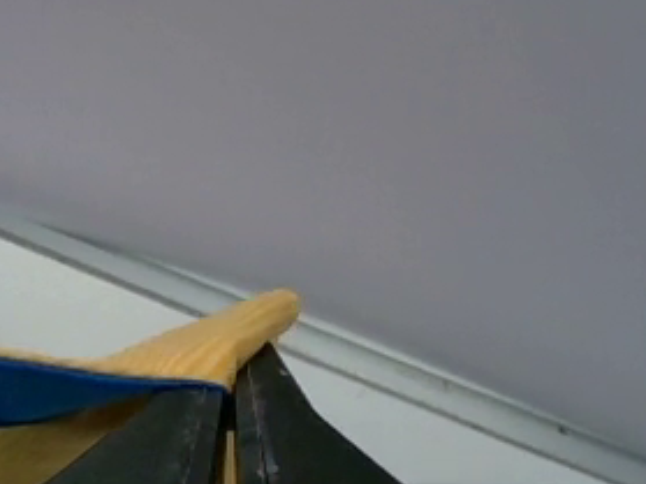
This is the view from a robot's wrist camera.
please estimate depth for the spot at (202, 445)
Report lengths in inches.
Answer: About 3.8 in from the camera.
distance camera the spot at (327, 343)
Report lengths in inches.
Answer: The depth is 29.3 in.
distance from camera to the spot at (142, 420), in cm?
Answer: That's 10.2 cm.
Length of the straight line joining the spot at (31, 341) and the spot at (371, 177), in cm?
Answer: About 32.4 cm.
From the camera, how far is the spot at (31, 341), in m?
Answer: Looks like 0.730 m.
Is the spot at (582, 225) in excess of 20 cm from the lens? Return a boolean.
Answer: true
